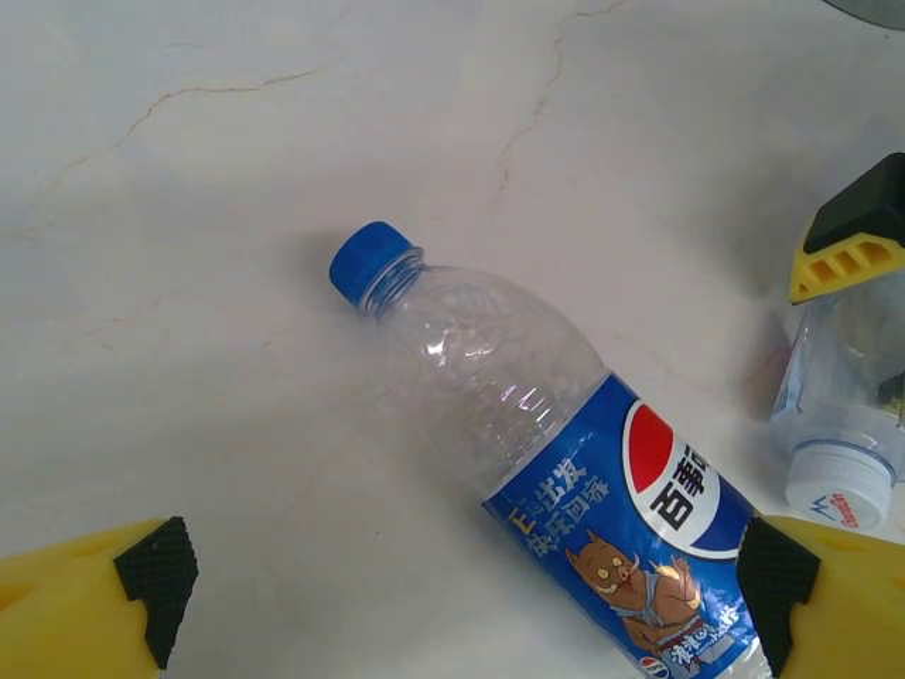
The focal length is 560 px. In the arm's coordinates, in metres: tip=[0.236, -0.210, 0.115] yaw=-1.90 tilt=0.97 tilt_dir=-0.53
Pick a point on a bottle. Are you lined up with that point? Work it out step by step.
Bottle: at (588, 480)
Where the gripper would land if it went straight down: (376, 590)
Gap right in the image ~ 0.053 m
Gap up in the image ~ 0.027 m
Image right, in the arm's axes = (cos(yaw), sin(yaw)) = (cos(-1.90), sin(-1.90)) = (-0.323, -0.946)
Image up, in the arm's axes = (-sin(yaw), cos(yaw)) = (0.946, -0.323)
Move = gap right * image right + gap up * image up = 0.053 * (-0.323, -0.946) + 0.027 * (0.946, -0.323) = (0.008, -0.059) m
Goal = tip + move = (0.236, -0.210) + (0.008, -0.059) = (0.244, -0.269) m
Length of the move = sqrt(0.008**2 + (-0.059)**2) = 0.060 m
Lined up (within 0.02 m)? 0.060 >= 0.02, so no
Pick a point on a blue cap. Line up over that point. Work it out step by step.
Blue cap: at (375, 246)
Where the gripper would land if it went straight down: (376, 590)
Gap right in the image ~ -0.012 m
Gap up in the image ~ 0.104 m
Image right, in the arm's axes = (cos(yaw), sin(yaw)) = (cos(-1.90), sin(-1.90)) = (-0.323, -0.946)
Image up, in the arm's axes = (-sin(yaw), cos(yaw)) = (0.946, -0.323)
Move = gap right * image right + gap up * image up = -0.012 * (-0.323, -0.946) + 0.104 * (0.946, -0.323) = (0.102, -0.022) m
Goal = tip + move = (0.236, -0.210) + (0.102, -0.022) = (0.338, -0.232) m
Length of the move = sqrt(0.102**2 + (-0.022)**2) = 0.104 m
Lined up to begin with (within 0.02 m)? 0.104 >= 0.02, so no
